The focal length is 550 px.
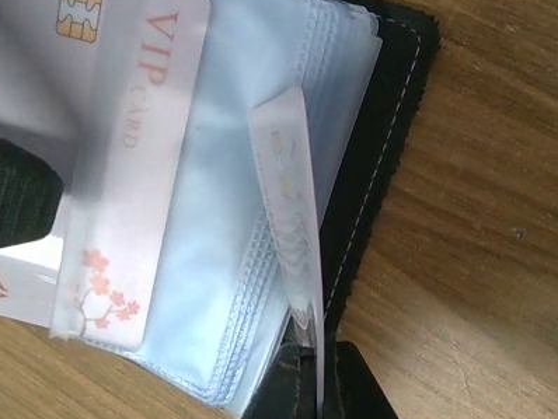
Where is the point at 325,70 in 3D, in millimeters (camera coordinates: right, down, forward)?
(9, -28, 109)

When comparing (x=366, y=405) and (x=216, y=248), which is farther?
(x=216, y=248)

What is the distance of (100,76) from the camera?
0.12 meters

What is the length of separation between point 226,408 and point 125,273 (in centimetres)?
4.0

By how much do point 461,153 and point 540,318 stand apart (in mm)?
39

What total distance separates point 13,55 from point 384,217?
0.289 feet

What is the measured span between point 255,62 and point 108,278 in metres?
0.06

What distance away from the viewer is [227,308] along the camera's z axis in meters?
0.13

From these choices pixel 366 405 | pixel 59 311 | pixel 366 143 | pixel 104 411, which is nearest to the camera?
pixel 366 405

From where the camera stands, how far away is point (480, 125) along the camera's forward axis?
11.0 cm

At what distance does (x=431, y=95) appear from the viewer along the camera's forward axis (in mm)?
112

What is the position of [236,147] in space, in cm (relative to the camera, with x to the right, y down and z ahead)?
(-0.9, -1.3, 11.8)

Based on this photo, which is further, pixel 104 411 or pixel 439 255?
pixel 104 411

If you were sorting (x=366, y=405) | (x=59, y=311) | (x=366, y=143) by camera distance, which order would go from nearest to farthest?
(x=366, y=405) < (x=366, y=143) < (x=59, y=311)

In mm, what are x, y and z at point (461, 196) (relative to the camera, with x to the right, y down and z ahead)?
(39, -3, 114)

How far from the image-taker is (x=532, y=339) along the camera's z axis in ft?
0.38

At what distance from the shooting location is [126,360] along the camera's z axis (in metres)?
0.15

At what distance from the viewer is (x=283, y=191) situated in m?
0.12

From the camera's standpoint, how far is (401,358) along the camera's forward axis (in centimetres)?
12.7

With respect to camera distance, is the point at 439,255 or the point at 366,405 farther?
the point at 439,255

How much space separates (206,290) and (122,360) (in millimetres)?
45

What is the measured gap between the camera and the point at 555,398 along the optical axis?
0.12 metres
